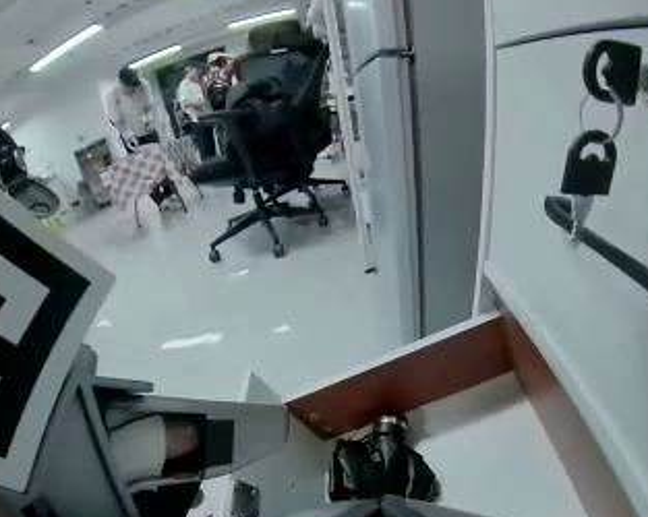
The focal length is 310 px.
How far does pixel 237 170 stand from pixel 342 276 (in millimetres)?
697

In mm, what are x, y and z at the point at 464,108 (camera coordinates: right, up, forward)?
(220, 260, 491)

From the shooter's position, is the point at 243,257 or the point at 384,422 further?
the point at 243,257

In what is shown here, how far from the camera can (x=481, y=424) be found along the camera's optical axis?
0.913 feet

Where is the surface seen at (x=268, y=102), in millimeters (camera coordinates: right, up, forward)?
(-251, 683, 1390)

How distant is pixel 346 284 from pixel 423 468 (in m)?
0.974

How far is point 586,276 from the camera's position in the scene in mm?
129

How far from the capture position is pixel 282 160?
152.4cm

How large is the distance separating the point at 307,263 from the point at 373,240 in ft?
1.443

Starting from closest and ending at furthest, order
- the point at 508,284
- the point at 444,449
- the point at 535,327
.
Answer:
the point at 535,327
the point at 508,284
the point at 444,449

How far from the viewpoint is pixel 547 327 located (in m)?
0.171

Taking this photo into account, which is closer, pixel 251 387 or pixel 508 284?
pixel 508 284

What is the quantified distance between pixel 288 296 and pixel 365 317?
1.204ft

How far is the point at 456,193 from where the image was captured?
554 millimetres

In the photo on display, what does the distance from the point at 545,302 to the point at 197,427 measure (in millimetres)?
208

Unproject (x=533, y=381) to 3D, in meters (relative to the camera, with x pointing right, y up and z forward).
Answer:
(0.198, -0.109, 0.239)

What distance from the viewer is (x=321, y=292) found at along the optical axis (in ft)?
3.982

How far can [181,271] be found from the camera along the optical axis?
179.3 cm

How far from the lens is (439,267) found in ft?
2.036

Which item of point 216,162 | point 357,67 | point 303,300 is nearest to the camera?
point 357,67

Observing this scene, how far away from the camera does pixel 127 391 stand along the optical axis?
8.9 centimetres

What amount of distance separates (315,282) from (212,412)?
118.9cm

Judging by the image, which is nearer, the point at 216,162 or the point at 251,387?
the point at 251,387
